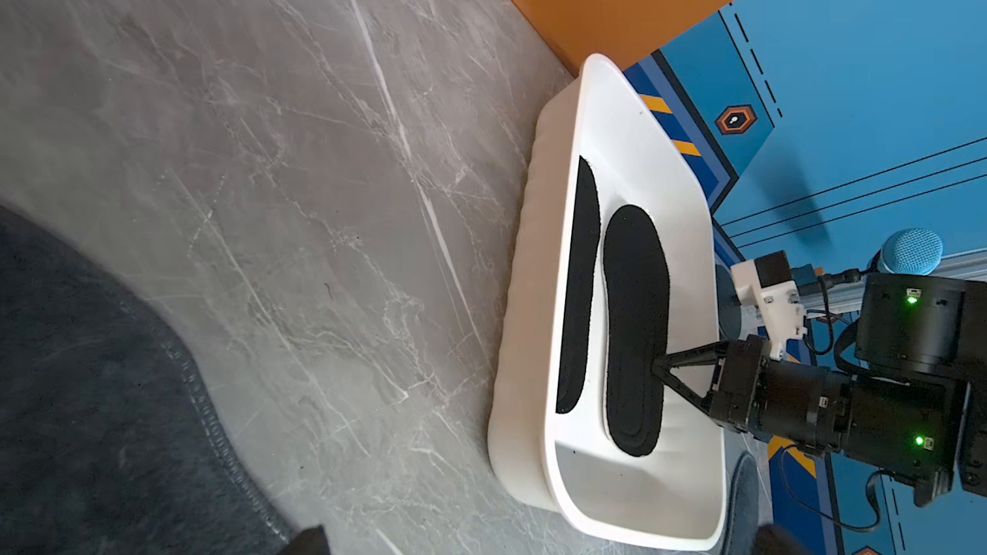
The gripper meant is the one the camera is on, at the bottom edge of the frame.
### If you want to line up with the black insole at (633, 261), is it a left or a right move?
right

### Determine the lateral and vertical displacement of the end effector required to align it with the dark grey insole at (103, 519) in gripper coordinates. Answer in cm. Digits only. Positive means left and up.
(+15.6, -4.6)

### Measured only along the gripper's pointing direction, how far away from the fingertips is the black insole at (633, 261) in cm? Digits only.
36.5

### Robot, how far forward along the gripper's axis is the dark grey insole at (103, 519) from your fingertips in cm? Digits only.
4.3

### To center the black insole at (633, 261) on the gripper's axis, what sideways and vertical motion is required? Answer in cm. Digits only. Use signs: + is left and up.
(-9.4, -8.3)

